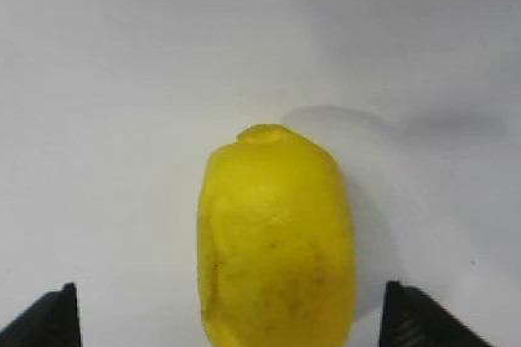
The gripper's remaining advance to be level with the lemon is 24 mm.
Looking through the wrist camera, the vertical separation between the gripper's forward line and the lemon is 3 mm up.
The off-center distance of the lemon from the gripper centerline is 12 mm right.
